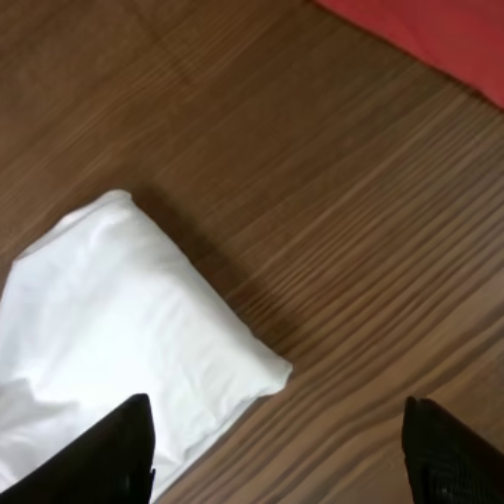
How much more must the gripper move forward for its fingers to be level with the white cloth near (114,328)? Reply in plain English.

The fingertips would draw level with the white cloth near (114,328) after a forward move of 15.7 cm.

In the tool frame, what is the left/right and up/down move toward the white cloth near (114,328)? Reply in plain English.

To line the gripper up with the white cloth near (114,328) in its own frame, it should move 10.6 cm left and 8.5 cm down.

